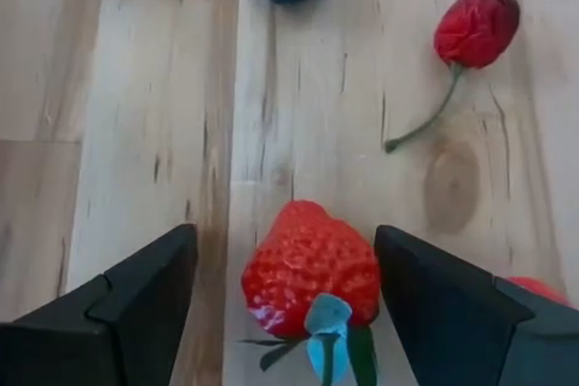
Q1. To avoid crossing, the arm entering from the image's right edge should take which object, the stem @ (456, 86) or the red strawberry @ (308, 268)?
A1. the stem

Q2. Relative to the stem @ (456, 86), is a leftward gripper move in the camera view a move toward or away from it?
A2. away from

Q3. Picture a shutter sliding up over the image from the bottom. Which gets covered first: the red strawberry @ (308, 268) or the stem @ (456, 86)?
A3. the red strawberry

